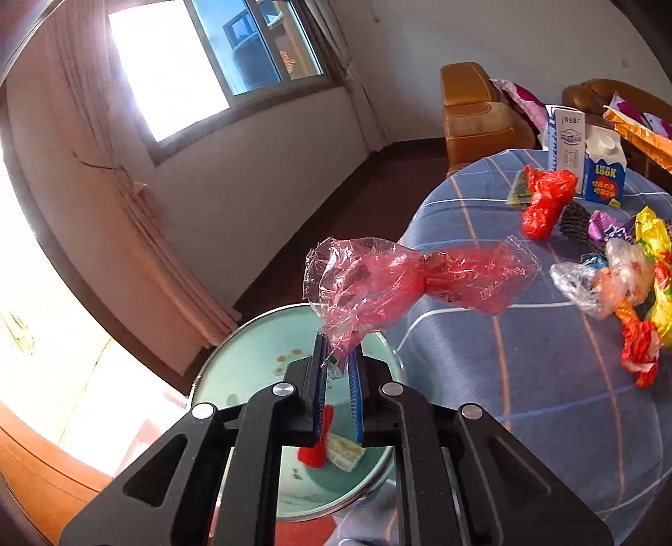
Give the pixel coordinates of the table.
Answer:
(553, 378)

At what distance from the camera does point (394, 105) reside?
1.999 metres

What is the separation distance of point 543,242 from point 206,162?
118.1 centimetres

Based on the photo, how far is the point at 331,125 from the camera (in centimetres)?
172.0

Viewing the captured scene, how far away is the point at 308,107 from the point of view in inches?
58.46

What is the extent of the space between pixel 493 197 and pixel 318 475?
0.453 meters

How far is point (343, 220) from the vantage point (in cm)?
166.8

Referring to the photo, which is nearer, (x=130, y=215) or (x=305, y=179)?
(x=130, y=215)

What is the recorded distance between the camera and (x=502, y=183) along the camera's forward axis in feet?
0.997

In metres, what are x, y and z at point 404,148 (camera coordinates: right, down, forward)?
(0.664, -1.257, 2.268)

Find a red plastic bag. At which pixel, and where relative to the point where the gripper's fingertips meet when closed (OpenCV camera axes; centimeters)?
(546, 198), offset (20.8, -11.2, 5.4)

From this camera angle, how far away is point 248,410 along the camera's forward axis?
0.064 metres

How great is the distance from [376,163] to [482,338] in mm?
2361

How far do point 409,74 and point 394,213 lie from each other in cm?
146.9

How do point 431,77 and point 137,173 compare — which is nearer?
point 137,173

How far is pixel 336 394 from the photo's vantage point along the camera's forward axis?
1.193 ft

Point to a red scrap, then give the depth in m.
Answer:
(314,457), 0.307 m

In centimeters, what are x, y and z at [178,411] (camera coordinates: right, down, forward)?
(-73.0, 62.3, 91.1)

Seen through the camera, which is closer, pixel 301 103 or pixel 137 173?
pixel 137 173

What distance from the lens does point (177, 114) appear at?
32.41 inches

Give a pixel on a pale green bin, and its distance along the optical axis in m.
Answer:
(252, 349), 0.285 m

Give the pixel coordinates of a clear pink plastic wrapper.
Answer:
[391,286]
